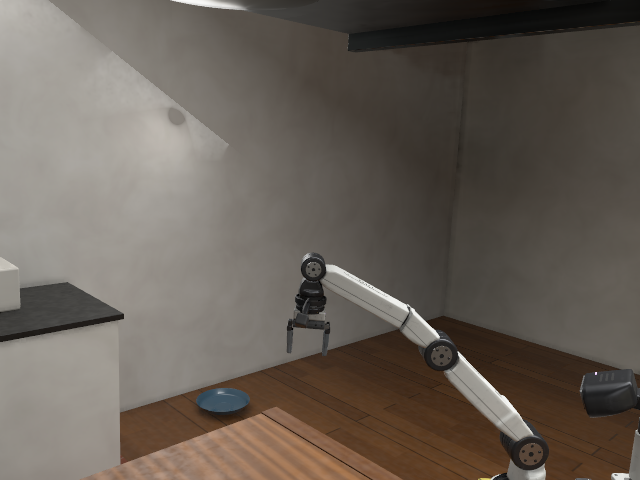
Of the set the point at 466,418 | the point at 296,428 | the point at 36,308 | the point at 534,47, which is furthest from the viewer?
the point at 534,47

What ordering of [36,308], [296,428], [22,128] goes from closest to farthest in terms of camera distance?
[296,428], [36,308], [22,128]

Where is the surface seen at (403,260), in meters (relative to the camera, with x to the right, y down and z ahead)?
(0.814, 0.200, 5.666)

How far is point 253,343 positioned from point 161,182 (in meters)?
1.489

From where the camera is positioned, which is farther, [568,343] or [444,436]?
[568,343]

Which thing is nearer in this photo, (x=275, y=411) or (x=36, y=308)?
(x=275, y=411)

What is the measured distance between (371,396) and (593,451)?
1478mm

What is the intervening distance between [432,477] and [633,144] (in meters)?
3.255

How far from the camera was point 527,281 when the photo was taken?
5565 millimetres

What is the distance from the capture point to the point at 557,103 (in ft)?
17.088

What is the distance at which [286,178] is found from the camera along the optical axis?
176.50 inches

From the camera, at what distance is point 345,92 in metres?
4.768

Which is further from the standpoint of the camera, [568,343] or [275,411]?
[568,343]

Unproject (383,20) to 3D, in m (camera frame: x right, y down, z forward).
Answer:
(0.135, -0.467, 1.237)

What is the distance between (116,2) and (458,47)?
3497 mm

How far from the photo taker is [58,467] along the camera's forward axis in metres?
2.834

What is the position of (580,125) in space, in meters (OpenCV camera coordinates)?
(2.276, -1.000, 5.079)

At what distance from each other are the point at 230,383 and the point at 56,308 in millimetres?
1717

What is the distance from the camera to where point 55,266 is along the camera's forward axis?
3389 mm

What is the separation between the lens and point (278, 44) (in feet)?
13.873

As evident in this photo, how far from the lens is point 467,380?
4.241 ft

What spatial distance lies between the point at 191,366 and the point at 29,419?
4.988 feet

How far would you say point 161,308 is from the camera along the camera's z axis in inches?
154.12
